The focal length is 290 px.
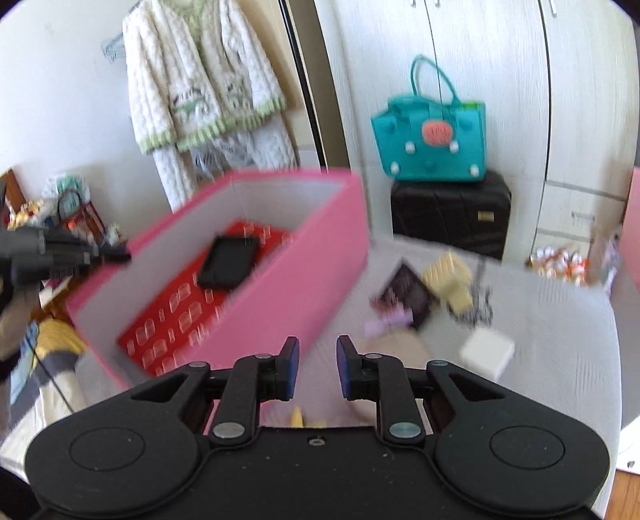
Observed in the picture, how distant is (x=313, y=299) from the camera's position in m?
0.27

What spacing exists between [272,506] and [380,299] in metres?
0.28

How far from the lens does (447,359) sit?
241mm

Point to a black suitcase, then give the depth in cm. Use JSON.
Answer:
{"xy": [452, 212], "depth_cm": 74.6}

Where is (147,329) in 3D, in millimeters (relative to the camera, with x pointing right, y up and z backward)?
(-197, -61, -304)

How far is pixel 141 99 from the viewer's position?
695 mm

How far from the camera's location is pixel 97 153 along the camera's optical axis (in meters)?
1.06

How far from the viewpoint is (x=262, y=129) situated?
1.13 m

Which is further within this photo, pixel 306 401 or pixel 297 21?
pixel 297 21

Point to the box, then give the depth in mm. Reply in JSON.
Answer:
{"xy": [280, 288], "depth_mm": 224}

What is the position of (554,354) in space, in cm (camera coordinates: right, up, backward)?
(22.3, -7.2, -20.7)

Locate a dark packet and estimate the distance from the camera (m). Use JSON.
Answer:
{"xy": [408, 296], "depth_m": 0.272}

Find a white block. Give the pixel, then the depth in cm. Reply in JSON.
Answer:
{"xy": [486, 352], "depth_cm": 21.4}

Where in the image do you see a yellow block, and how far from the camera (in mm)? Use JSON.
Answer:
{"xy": [448, 280], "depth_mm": 253}

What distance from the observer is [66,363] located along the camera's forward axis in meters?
0.67

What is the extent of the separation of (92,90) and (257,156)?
0.94 m

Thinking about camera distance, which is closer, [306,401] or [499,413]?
[499,413]

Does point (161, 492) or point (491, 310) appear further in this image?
point (491, 310)

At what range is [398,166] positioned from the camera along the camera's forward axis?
782 mm

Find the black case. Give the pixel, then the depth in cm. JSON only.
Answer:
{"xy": [228, 262], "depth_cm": 35.9}

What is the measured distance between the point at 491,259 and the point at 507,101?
491 millimetres

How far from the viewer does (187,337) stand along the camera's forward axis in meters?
0.29

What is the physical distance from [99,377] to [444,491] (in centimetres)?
40.2
